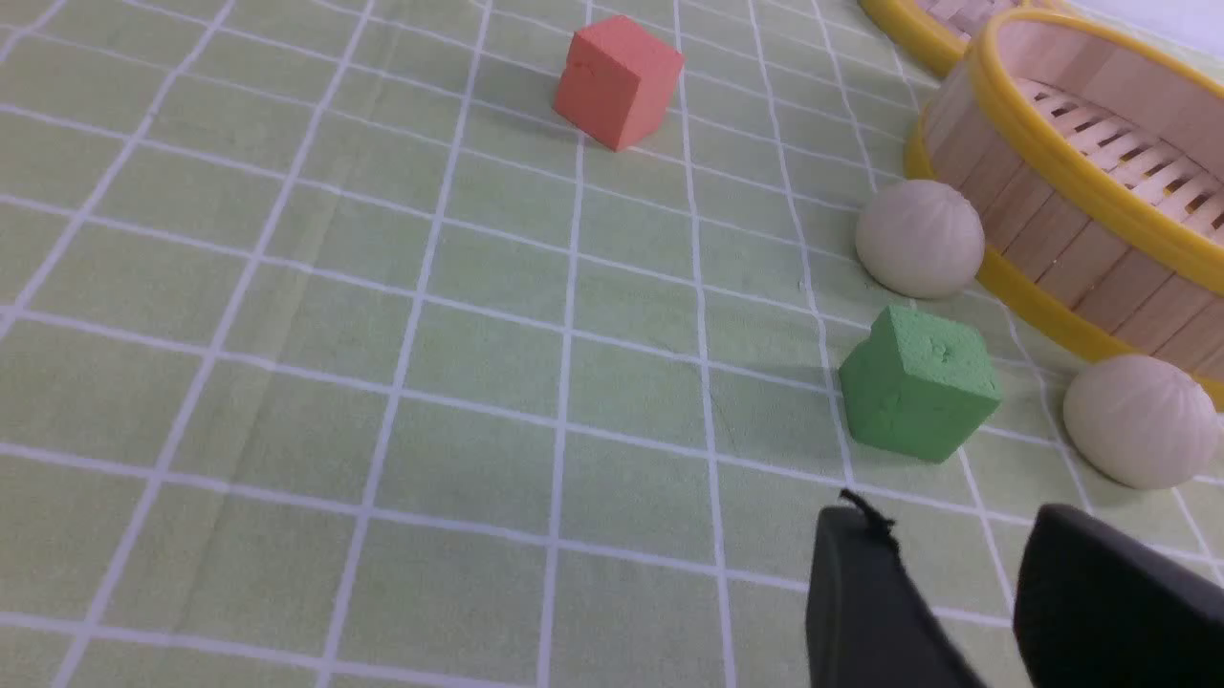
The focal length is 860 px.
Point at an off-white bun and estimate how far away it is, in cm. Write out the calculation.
Pixel: (918, 240)
Opposite edges: (919, 180), (919, 298)
Apparent size = 298 − 180 = 118 px
Real size ≈ 4.8 cm
Distance = focal length × real size / apparent size = 860 × 4.8 / 118 = 35.0 cm
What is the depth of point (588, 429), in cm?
25.3
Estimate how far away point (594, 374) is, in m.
0.269
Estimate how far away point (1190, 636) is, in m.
0.088
